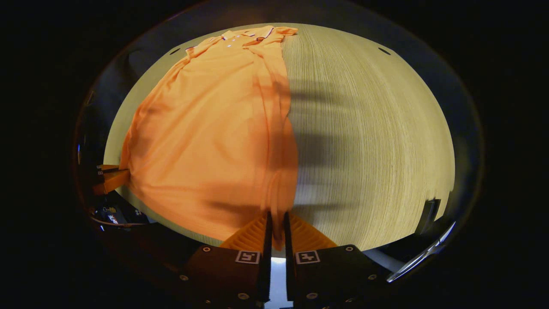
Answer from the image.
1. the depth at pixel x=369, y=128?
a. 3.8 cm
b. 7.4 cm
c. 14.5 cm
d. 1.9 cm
c
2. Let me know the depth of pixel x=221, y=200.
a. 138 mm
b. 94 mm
a
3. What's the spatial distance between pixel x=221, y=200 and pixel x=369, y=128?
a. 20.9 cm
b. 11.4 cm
a
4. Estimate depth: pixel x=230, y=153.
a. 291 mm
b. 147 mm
b
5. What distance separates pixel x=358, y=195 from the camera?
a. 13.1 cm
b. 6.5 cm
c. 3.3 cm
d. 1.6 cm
a
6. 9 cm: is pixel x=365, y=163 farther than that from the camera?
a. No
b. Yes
b
